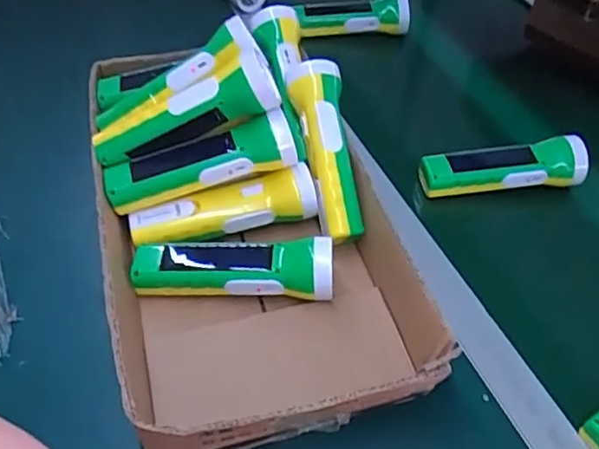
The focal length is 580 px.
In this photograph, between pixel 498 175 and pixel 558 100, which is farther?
pixel 558 100

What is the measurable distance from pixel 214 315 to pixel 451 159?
29.8 centimetres

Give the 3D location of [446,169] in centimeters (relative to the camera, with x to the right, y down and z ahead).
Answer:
(15.1, -5.6, 59.3)

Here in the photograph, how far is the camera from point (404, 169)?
105.3 centimetres

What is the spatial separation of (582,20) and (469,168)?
0.906 ft

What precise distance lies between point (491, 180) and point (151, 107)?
1.135 ft

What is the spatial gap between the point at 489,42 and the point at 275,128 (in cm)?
98.2

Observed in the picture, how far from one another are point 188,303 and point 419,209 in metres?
0.27

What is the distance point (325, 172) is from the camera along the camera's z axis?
51.7 cm

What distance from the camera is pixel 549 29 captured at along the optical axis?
77.9 centimetres

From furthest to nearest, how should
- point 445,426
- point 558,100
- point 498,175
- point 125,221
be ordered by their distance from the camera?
point 558,100 > point 498,175 > point 125,221 > point 445,426

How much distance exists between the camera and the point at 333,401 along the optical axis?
1.182 feet

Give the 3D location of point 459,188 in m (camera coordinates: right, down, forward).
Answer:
(0.166, -0.037, 0.600)

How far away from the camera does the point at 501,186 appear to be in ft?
1.99

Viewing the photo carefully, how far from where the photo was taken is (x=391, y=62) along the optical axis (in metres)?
0.90

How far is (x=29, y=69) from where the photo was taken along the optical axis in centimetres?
92.8

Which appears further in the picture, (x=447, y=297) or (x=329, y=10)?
(x=329, y=10)

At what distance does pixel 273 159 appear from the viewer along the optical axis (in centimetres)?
51.9

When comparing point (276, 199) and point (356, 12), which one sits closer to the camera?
point (276, 199)

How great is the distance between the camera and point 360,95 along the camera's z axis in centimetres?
94.2

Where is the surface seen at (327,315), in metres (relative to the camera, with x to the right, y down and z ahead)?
(0.024, 0.078, 0.497)

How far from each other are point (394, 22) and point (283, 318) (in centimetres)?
53.7

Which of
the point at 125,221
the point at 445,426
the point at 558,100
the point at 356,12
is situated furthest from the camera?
the point at 558,100
